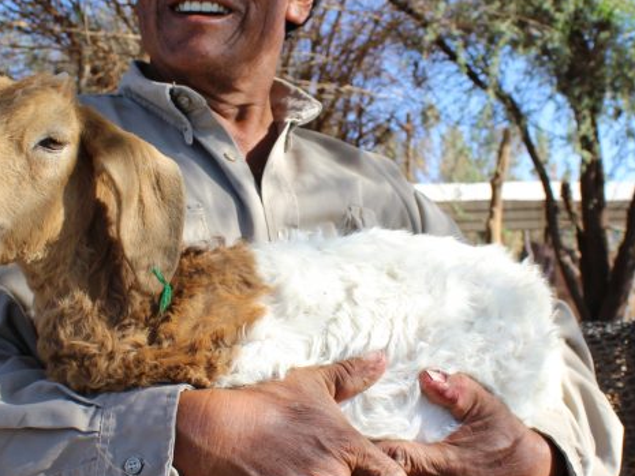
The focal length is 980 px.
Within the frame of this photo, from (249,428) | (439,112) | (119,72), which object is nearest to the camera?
(249,428)

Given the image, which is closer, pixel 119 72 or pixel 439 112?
pixel 119 72

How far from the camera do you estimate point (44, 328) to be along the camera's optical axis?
6.69 ft

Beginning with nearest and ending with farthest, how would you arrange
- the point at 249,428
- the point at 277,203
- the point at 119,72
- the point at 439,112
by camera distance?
the point at 249,428
the point at 277,203
the point at 119,72
the point at 439,112

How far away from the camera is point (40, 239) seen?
6.56 ft

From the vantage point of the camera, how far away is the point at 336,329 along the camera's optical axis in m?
2.09

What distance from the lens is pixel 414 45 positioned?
10240 mm

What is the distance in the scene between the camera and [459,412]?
2073 mm

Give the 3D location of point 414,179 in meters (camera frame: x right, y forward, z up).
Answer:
(1.21, 12.24, 0.73)

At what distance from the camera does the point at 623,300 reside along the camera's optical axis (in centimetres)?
1118

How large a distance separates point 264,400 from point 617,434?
3.23 feet

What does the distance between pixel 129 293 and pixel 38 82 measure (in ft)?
1.61

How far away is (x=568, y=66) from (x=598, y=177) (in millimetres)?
1598

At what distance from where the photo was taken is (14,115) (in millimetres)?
1996

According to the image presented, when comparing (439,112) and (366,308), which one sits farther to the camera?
(439,112)

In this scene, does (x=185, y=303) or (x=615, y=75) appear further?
(x=615, y=75)

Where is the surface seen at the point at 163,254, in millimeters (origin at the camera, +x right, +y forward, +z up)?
(-317, 2006, -34)

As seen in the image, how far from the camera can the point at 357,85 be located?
10534 millimetres

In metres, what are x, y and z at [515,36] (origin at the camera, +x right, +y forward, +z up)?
(1.81, 9.01, 1.85)

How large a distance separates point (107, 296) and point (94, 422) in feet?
1.14

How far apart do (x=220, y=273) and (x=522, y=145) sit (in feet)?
35.2

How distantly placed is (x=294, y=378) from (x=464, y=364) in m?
0.41

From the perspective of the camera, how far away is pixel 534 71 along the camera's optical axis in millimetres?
10008
